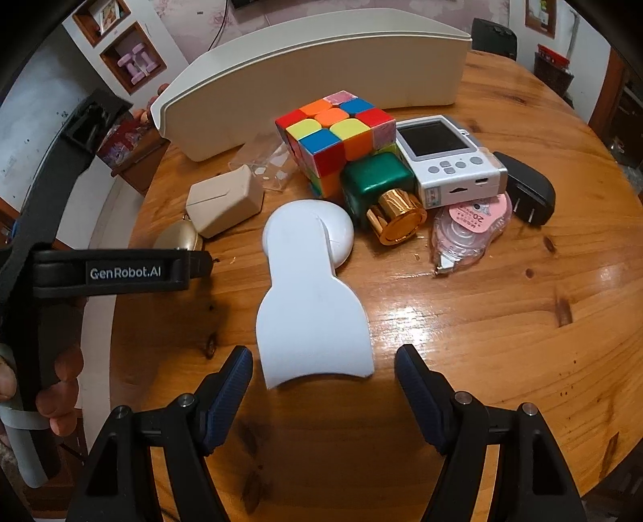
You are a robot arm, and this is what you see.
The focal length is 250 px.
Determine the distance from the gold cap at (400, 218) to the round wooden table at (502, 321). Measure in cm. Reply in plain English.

approx 8.2 centimetres

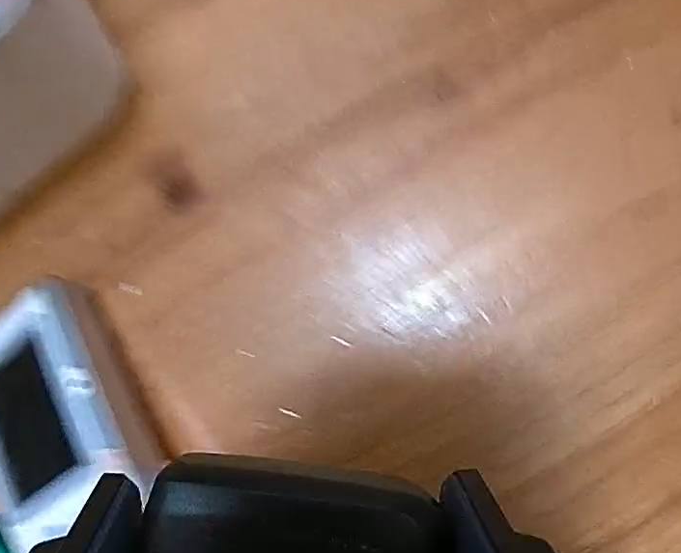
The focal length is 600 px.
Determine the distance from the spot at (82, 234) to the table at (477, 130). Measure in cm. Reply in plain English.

approx 12.5 centimetres

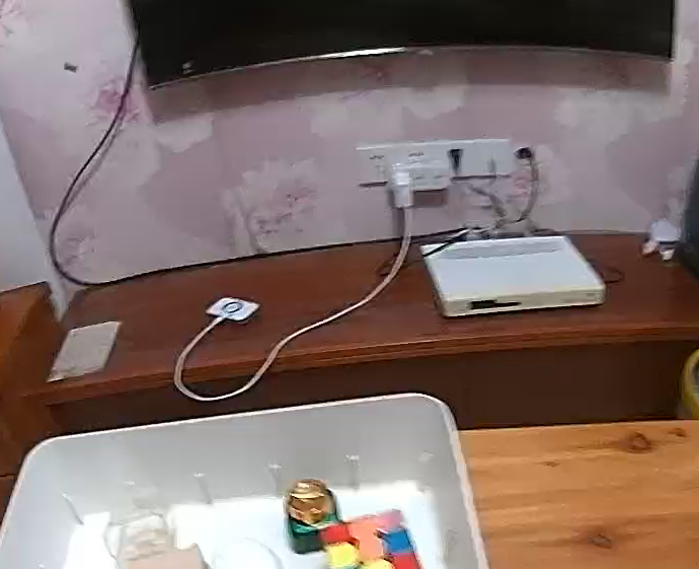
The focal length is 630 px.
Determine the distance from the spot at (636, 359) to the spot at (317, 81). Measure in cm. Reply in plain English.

approx 83.0 centimetres

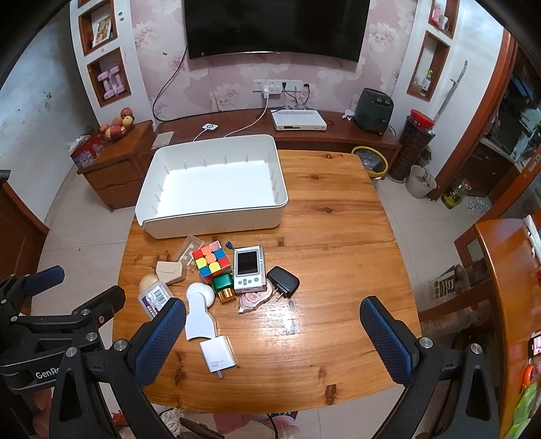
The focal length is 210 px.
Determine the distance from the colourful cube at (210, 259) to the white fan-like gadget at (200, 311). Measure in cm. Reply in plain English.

approx 9.0 centimetres

